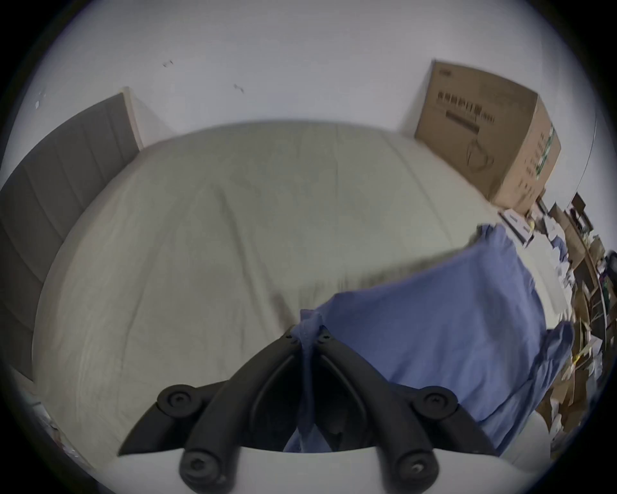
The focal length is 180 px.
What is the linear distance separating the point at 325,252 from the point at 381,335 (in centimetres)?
12.0

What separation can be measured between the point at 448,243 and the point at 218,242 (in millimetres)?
372

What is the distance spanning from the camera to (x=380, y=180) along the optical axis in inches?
14.48

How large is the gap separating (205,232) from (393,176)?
16.40 inches

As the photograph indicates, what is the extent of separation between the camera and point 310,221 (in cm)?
26.6

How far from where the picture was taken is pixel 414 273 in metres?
0.219

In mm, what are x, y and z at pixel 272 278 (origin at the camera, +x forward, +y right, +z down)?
(204, -42, 35)

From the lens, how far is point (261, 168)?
1.195 feet

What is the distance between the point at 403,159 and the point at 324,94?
0.490m

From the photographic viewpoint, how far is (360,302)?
187 millimetres

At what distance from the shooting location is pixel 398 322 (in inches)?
6.69

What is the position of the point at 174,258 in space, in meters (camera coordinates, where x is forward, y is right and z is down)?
(0.208, -0.186, 0.015)

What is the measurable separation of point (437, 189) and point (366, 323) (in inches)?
16.60

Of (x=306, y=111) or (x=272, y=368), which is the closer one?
(x=272, y=368)

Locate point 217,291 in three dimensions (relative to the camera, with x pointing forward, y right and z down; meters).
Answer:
(0.187, -0.104, 0.050)

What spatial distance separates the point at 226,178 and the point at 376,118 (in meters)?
0.828

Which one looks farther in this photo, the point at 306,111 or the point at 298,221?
the point at 306,111

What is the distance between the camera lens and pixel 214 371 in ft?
0.438

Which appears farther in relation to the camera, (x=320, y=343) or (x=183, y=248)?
(x=183, y=248)

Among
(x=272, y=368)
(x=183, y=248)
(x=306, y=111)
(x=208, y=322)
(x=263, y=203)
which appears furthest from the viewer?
(x=306, y=111)

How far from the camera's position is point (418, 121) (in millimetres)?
736

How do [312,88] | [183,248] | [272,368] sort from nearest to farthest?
1. [272,368]
2. [183,248]
3. [312,88]

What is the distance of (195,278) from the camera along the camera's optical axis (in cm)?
19.4
